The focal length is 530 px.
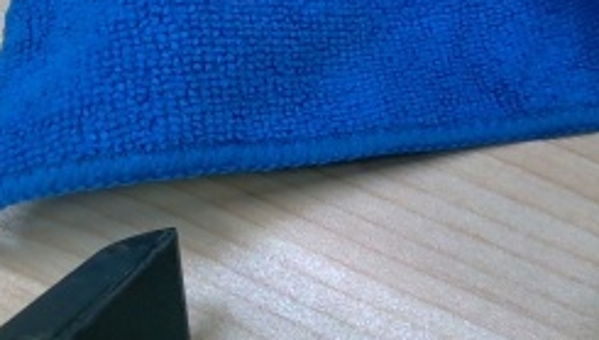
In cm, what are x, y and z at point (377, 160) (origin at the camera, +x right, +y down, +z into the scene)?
(1.9, -0.2, 12.3)

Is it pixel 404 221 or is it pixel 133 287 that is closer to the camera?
pixel 133 287

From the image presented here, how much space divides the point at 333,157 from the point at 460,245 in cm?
3.4

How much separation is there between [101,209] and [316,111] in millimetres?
52

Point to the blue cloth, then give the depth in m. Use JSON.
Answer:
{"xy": [446, 35], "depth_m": 0.128}

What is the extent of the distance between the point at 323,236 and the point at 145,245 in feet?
0.13

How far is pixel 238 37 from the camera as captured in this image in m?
0.12

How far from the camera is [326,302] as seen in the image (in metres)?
0.11

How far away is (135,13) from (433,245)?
0.08m

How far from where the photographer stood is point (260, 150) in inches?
4.58

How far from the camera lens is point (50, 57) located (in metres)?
0.12

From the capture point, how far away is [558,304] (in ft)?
0.33

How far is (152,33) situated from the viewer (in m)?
0.12

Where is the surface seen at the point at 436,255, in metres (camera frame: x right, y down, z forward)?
(0.029, 0.018, 0.108)

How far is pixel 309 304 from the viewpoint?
10.6cm

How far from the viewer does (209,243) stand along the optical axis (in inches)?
4.57

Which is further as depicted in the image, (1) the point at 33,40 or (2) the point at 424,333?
(1) the point at 33,40

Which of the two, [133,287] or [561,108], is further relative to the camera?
[561,108]
